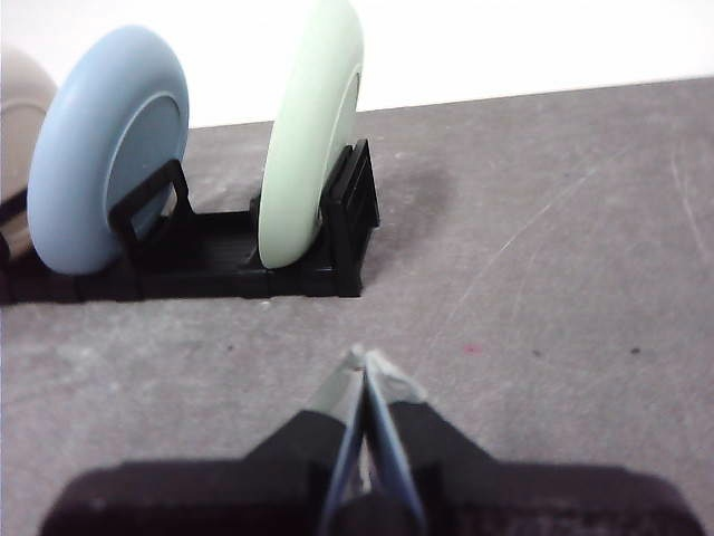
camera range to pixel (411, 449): 0.082 meters
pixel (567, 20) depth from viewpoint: 0.655 meters
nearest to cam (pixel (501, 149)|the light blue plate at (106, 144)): the light blue plate at (106, 144)
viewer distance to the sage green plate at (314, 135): 0.290 meters
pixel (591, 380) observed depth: 0.273 meters
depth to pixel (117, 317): 0.392 meters
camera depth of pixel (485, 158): 0.546 meters
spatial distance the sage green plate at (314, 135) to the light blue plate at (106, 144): 0.146 meters
